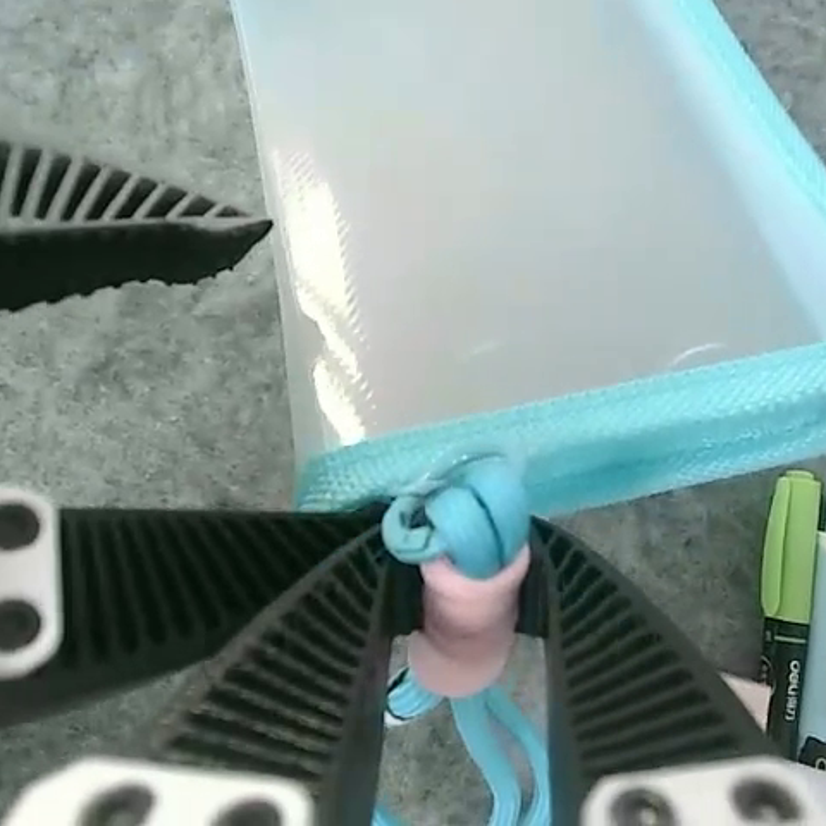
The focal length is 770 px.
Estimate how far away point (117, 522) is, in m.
0.108
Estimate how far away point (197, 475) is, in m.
0.219
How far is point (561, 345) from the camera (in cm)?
19.9
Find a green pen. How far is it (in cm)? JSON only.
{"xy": [795, 499], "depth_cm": 21.3}
